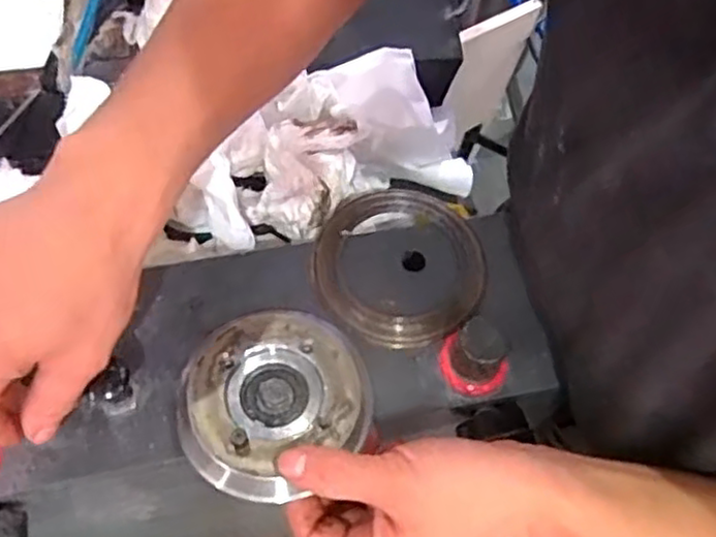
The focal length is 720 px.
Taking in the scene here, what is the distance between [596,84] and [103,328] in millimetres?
249

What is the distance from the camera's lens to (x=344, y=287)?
0.42m

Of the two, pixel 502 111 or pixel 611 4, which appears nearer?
pixel 611 4

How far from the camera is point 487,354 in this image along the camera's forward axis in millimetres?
368

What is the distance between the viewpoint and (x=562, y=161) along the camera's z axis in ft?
1.20

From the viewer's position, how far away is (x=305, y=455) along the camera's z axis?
1.116ft

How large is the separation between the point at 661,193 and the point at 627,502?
0.456 feet

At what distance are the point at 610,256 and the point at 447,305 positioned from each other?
0.391ft

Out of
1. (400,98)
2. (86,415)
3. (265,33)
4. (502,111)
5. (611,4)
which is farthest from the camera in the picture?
(502,111)

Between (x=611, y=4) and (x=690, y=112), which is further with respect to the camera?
(x=611, y=4)

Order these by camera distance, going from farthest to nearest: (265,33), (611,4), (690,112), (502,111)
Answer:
(502,111) → (265,33) → (611,4) → (690,112)

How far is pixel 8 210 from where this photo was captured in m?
0.32

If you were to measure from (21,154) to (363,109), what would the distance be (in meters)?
0.26

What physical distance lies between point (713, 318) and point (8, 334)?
0.28 metres

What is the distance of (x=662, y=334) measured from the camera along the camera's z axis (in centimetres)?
30.7

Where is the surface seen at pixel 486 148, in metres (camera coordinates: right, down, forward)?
(0.198, -0.186, 1.114)

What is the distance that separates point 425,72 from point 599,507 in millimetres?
342

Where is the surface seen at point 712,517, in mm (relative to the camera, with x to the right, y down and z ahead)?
(156, 110, 317)

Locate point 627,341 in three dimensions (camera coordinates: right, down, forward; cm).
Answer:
(12.0, 3.2, 32.0)

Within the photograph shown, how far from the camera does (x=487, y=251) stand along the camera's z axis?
42.8 centimetres

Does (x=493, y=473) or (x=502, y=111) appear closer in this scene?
(x=493, y=473)

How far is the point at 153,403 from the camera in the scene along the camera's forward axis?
14.97 inches

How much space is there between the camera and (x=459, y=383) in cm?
39.0
